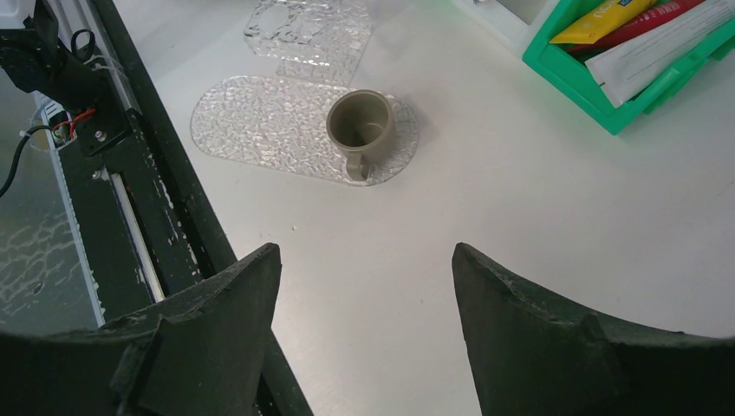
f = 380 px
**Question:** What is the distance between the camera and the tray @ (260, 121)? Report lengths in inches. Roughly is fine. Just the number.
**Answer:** 18

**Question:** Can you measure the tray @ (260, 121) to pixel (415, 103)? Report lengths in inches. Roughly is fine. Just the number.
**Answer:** 7

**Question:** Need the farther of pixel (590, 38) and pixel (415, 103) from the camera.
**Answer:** pixel (415, 103)

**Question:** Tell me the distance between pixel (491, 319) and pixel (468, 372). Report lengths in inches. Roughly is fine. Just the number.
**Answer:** 10

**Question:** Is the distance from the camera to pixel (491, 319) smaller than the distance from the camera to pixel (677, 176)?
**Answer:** yes

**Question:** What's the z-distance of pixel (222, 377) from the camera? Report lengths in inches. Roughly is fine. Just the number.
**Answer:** 3

